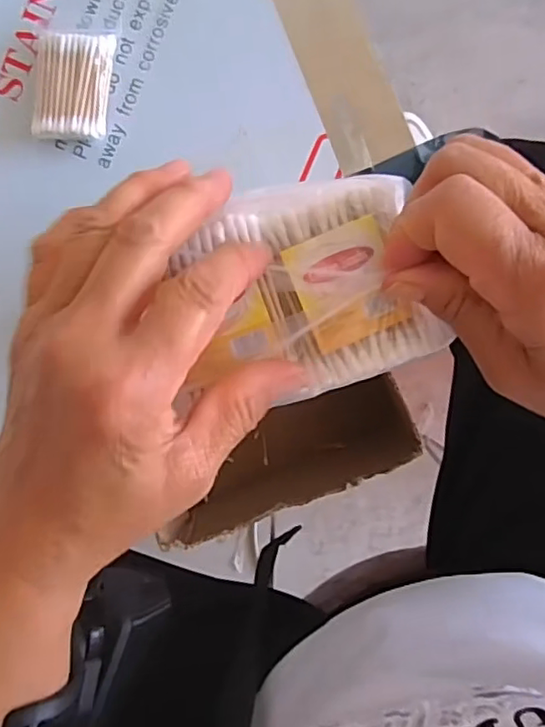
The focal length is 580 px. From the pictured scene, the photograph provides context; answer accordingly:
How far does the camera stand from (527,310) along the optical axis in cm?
18.3

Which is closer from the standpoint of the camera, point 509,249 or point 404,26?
point 509,249

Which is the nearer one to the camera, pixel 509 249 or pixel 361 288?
pixel 509 249

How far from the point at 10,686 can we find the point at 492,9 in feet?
3.14

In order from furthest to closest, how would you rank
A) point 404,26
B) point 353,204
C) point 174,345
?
point 404,26 → point 353,204 → point 174,345

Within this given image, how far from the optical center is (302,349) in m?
0.23

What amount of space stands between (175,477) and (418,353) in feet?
0.35

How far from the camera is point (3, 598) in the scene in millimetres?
200

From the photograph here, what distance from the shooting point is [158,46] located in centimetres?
40.9

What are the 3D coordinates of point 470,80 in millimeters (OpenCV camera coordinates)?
(284, -410, 818)

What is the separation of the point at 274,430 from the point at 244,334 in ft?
2.10

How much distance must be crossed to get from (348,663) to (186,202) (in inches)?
10.40

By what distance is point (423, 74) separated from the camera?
82.3cm

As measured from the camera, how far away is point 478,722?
209 mm

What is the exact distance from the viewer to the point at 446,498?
443 millimetres

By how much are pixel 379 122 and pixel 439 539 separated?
30.8 cm

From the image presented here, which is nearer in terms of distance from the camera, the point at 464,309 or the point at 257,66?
the point at 464,309

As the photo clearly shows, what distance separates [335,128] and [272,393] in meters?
0.28

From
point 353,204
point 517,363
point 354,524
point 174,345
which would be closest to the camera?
point 174,345

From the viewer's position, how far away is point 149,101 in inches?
16.33

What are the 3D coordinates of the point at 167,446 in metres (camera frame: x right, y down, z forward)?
(-0.035, 0.027, 0.197)

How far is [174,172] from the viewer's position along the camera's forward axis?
0.21m

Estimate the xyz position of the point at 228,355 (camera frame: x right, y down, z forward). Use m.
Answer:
(-0.017, -0.004, 0.225)
